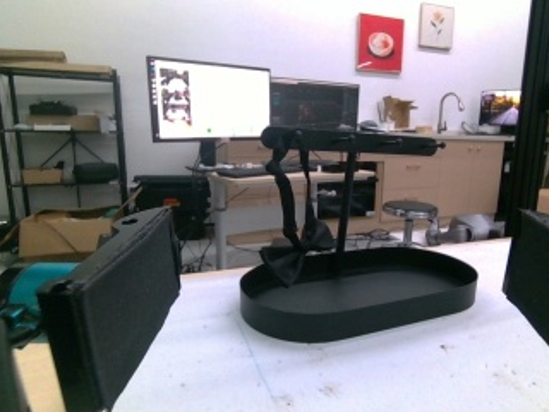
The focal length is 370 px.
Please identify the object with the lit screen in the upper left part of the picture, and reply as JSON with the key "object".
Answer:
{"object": "computer monitor"}
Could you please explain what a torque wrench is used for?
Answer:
A torque wrench is used to tighten nuts and bolts to a specific torque.
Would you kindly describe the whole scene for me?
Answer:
A black stand with an oval base sits on a table in the foreground, with a black bow tie hanging from its bar. Behind it are computer screens, a shelving unit, cardboard boxes and a counter with a sink tap. Two framed pictures hang on the pale wall, and dark gripper fingers show at the sides.
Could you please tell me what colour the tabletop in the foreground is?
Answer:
Mostly white
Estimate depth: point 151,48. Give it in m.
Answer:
2.87 m
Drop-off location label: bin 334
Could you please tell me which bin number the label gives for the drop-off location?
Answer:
Bin 334
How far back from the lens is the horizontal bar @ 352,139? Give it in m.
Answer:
0.44 m
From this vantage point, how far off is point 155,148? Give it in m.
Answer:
3.02 m
